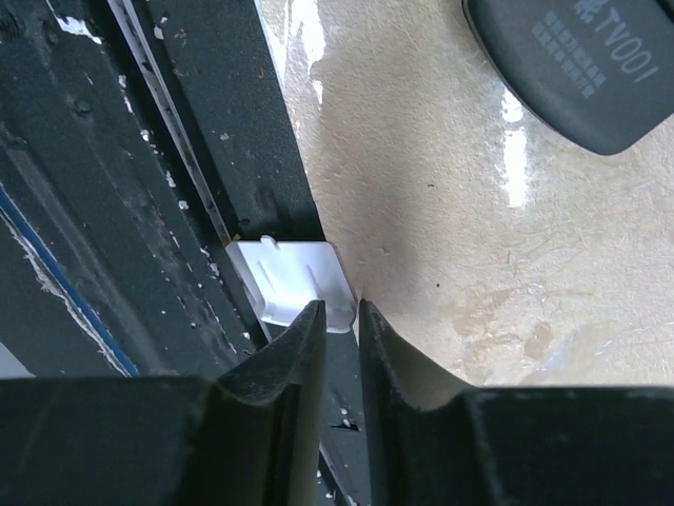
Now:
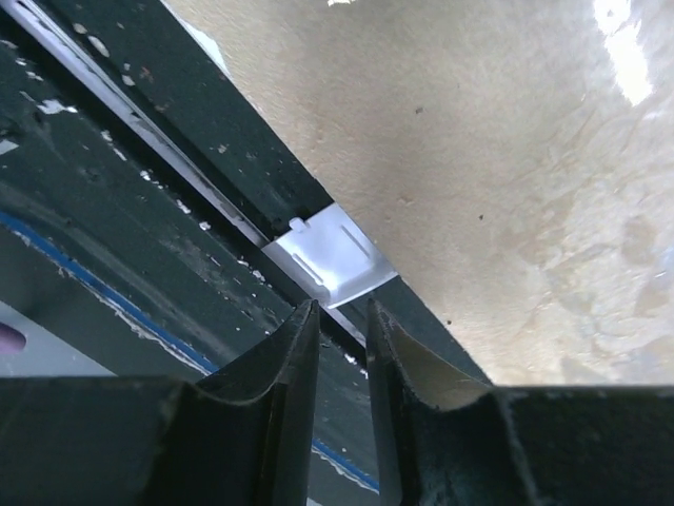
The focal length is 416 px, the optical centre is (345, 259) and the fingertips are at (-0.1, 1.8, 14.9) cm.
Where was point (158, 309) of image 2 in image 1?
[79, 266]
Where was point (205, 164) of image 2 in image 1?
[199, 144]
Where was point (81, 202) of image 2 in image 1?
[49, 130]
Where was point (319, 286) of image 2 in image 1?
[263, 296]
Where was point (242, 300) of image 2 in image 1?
[182, 286]
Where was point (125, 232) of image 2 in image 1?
[87, 178]
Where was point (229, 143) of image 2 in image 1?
[233, 135]
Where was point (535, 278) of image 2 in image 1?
[455, 346]
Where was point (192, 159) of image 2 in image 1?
[188, 133]
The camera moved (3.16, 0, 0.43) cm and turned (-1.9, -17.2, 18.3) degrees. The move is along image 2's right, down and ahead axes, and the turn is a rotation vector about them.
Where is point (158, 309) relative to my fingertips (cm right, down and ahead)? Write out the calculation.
Same point in image 1: (79, 266)
Lens distortion: small
With the camera's turn undone = (79, 266) rotated by (1.9, 17.2, -18.3) degrees = (240, 307)
Shift in x = 240 - 158 = 82 px
Pixels from centre = 240 - 345 = -105 px
Depth = (focal length · move right - pixels from centre · move ahead) / shift = (416 · 3.16 - (-105) · 0.43) / 82 = (1314.56 - (-45.15)) / 82 = 1359.71 / 82 = 16.6 cm
Right of the camera = (x - centre x) · depth / focal length = (158 - 345) · 16.6 / 416 = -7.5 cm
Down from the camera = (y - centre y) · depth / focal length = (309 - 259) · 16.6 / 416 = 2.0 cm
From the fingertips = (right, down, depth) - fingertips = (-7.5, 2.0, 16.6) - (-0.1, 1.8, 14.9) = (-7.4, 0.2, 1.7) cm
Between the fingers? no
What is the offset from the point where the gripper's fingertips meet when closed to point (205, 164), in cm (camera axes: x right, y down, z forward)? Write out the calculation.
Same point in image 1: (199, 144)
Lens distortion: small
With the camera's turn undone = (199, 144) rotated by (1.9, 17.2, -18.3) degrees = (298, 167)
Shift in x = 298 - 205 = 93 px
Pixels from centre = 298 - 345 = -47 px
Depth = (focal length · move right - pixels from centre · move ahead) / shift = (416 · 3.16 - (-47) · 0.43) / 93 = (1314.56 - (-20.21)) / 93 = 1334.77 / 93 = 14.4 cm
Right of the camera = (x - centre x) · depth / focal length = (205 - 345) · 14.4 / 416 = -4.8 cm
Down from the camera = (y - centre y) · depth / focal length = (164 - 259) · 14.4 / 416 = -3.3 cm
From the fingertips = (right, down, depth) - fingertips = (-4.8, -3.3, 14.4) - (-0.1, 1.8, 14.9) = (-4.7, -5.1, -0.5) cm
Between the fingers? no
